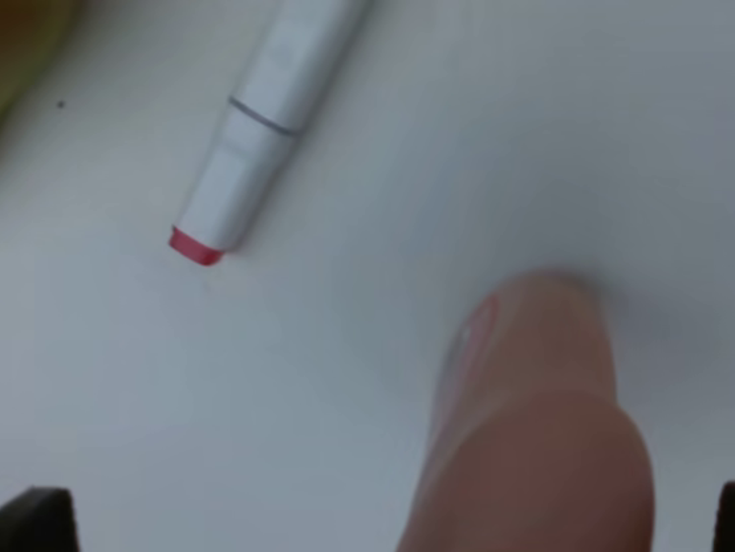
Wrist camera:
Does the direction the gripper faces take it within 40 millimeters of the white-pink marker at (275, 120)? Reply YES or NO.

NO

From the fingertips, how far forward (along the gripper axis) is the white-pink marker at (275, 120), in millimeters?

81 millimeters

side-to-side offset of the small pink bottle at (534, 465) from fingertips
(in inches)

right by 0.7 inches

